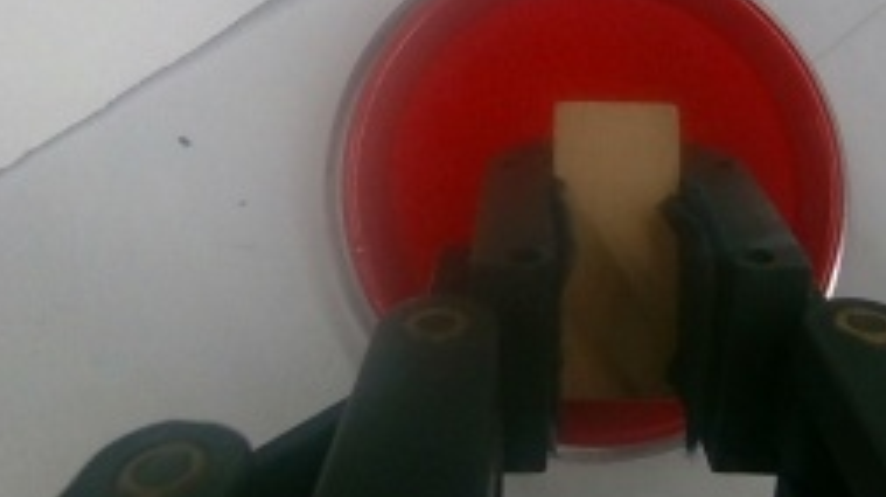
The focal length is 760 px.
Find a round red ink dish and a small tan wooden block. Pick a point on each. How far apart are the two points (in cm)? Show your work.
Round red ink dish: at (576, 19), depth ≈ 11.9 cm
Small tan wooden block: at (614, 141), depth ≈ 9.3 cm
Difference in the image plane ≈ 2.1 cm
Depth difference = 11.9 - 9.3 = 2.6 cm
Distance = √(difference in the image plane² + depth difference²) = √(2.1² + 2.6²) = 3.3 cm
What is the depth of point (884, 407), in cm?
6.0
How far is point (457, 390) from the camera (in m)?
0.063
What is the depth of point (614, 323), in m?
0.092
